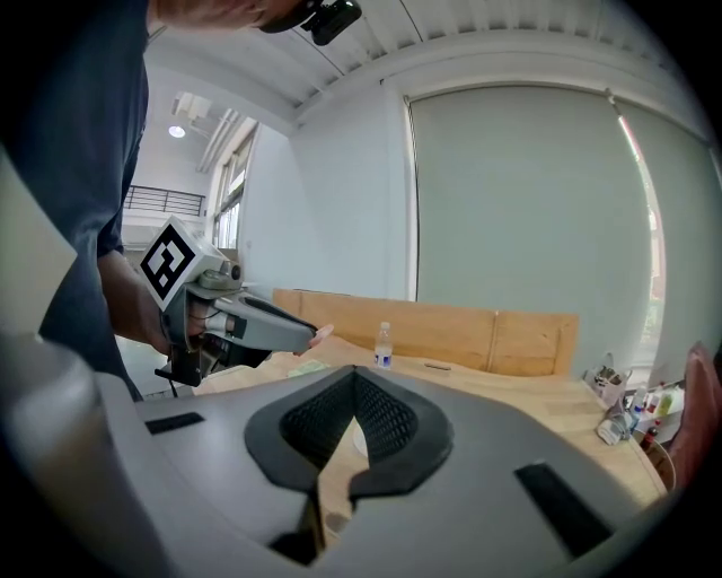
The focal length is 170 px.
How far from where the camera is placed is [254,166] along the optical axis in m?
2.04

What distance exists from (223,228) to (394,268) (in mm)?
5011

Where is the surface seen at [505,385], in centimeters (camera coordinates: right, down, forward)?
(56.1, 38.5, 48.7)

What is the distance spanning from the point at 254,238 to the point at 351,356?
192.8 cm

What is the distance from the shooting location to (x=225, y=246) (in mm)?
3625

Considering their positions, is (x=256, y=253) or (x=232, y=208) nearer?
(x=256, y=253)

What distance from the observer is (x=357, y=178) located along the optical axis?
105.5cm

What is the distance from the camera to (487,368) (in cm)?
64.2

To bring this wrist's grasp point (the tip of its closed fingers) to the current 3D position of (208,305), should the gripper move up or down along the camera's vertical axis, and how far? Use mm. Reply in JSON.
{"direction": "up", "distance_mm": 35}

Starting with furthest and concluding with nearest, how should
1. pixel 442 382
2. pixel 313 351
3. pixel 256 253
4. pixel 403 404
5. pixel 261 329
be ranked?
pixel 256 253, pixel 313 351, pixel 442 382, pixel 261 329, pixel 403 404

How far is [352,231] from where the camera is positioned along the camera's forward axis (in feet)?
3.57

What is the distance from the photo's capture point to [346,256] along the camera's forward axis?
3.662 ft

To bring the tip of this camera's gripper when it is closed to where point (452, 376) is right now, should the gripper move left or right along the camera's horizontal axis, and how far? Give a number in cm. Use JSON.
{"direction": "right", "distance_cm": 38.7}

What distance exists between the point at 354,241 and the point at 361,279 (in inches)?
9.99

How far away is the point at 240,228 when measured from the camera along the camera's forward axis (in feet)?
7.18

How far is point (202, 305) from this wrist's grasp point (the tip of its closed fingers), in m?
0.15

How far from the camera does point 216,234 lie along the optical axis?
13.713ft

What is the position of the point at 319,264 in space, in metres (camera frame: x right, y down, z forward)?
(-0.313, -0.163, 1.263)

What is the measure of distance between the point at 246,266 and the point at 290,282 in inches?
42.36

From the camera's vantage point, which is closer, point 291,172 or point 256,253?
point 291,172

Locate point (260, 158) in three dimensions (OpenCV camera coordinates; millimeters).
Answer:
(-1481, -1870, 1936)

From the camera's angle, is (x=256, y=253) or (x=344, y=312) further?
(x=256, y=253)

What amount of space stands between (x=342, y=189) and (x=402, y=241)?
2.025 ft

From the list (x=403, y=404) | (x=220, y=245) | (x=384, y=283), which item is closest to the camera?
(x=403, y=404)

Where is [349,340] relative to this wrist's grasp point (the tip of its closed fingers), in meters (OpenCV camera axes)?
(-0.069, 0.288, 0.935)

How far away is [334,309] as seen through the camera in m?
1.10

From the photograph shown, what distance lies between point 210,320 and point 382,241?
36.66 inches
